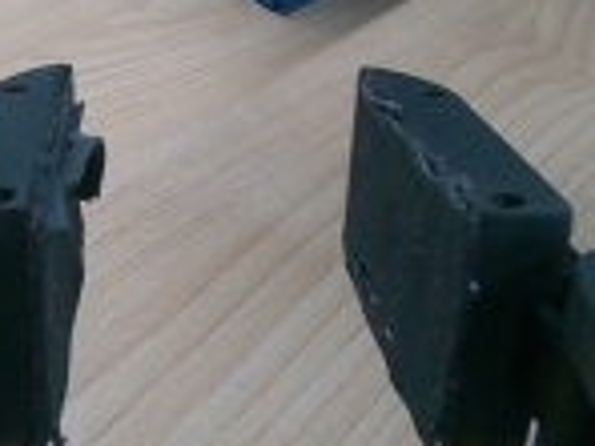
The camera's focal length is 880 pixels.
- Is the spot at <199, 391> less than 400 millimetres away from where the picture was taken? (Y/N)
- Y
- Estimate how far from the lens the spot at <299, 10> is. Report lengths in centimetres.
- 35.6 centimetres
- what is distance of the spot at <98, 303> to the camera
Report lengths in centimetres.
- 22.6 centimetres
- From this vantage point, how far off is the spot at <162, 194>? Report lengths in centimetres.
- 26.0 centimetres
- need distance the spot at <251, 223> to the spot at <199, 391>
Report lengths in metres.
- 0.063 metres
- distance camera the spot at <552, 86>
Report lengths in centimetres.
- 37.2 centimetres
